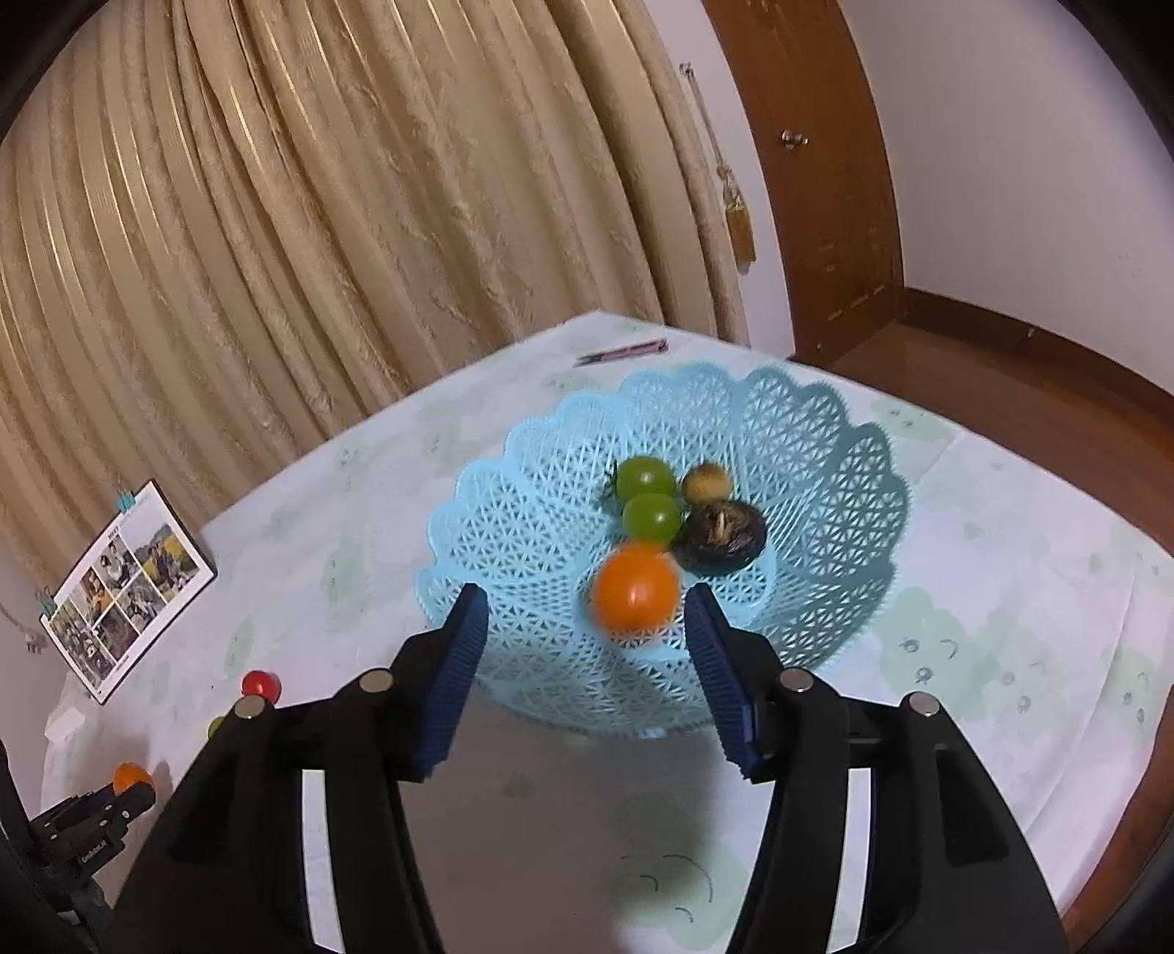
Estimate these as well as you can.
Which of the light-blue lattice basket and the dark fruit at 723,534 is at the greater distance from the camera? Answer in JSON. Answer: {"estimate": "light-blue lattice basket"}
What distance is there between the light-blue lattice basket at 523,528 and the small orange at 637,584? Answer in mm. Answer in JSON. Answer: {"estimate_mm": 91}
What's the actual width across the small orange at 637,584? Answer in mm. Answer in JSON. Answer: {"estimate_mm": 36}
